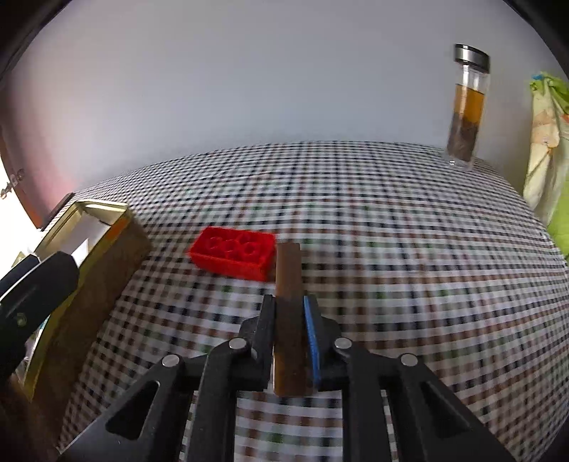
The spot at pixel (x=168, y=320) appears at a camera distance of 0.138 m.
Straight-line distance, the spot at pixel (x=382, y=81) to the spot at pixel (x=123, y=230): 0.397 m.
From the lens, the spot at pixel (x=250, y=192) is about 0.242 m away.
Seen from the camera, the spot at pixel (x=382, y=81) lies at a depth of 0.249 m.
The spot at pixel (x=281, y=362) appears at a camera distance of 0.090 m.
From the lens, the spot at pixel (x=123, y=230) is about 0.155 m away.
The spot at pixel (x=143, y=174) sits 0.346 m from the camera.
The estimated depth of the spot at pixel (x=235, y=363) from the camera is 0.070 m.
